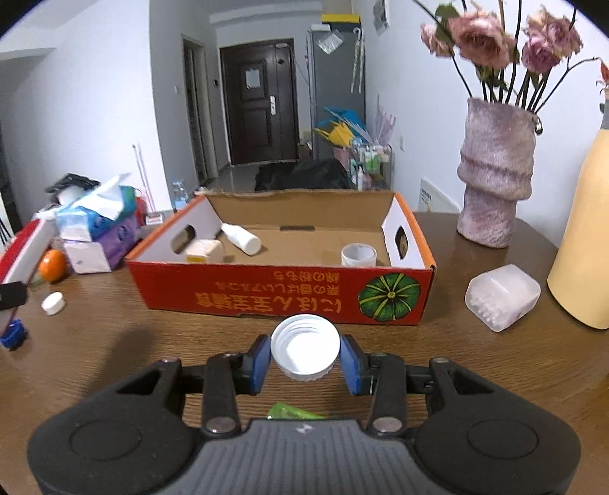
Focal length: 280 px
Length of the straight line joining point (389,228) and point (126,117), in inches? 113.6 inches
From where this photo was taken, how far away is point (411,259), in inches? 11.9 inches
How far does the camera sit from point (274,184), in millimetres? 1458 millimetres
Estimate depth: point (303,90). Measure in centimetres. 386.8 centimetres
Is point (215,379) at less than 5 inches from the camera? Yes
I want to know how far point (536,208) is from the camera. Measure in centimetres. 54.1 centimetres
